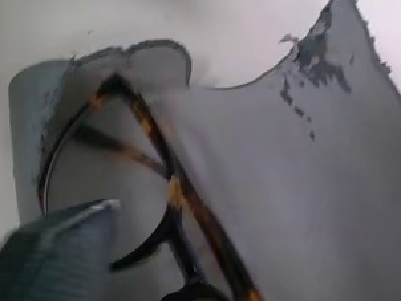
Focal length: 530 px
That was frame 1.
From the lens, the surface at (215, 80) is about 19.5 centimeters away.
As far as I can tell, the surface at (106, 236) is 9.8 centimeters from the camera.
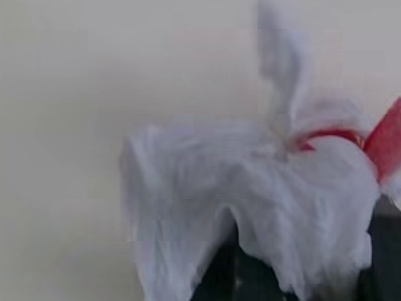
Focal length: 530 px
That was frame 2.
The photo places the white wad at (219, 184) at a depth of 7.8 centimeters.
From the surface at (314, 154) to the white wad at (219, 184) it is 1.5 centimeters.
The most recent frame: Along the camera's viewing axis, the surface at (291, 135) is 8.7 centimeters out.
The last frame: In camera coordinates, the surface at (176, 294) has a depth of 8.0 centimeters.
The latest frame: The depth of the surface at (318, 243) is 6.5 centimeters.
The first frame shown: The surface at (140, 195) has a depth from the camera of 16.6 centimeters.
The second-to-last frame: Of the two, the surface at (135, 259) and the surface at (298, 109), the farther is the surface at (298, 109).
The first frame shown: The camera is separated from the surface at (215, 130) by 17.9 centimeters.
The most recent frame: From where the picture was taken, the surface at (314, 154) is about 7.8 centimeters away.
